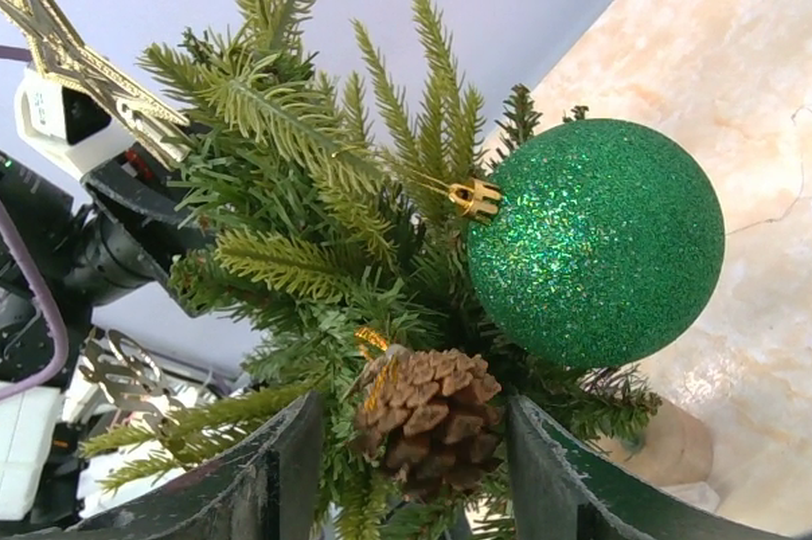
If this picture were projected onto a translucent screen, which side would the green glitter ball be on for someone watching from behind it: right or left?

left

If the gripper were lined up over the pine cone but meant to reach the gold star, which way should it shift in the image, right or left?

left

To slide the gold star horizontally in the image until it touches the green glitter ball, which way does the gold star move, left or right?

right

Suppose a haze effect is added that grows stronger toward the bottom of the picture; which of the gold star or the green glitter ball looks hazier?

the green glitter ball

